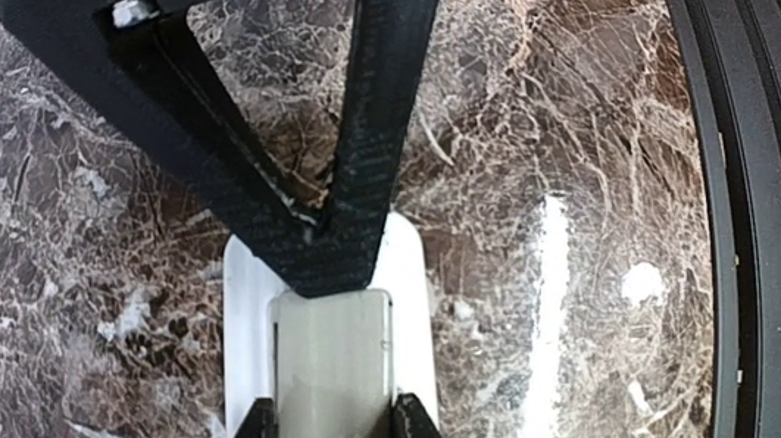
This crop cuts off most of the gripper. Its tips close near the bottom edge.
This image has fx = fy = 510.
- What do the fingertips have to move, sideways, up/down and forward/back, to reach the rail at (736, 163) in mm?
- right 135 mm, then up 30 mm, then forward 56 mm
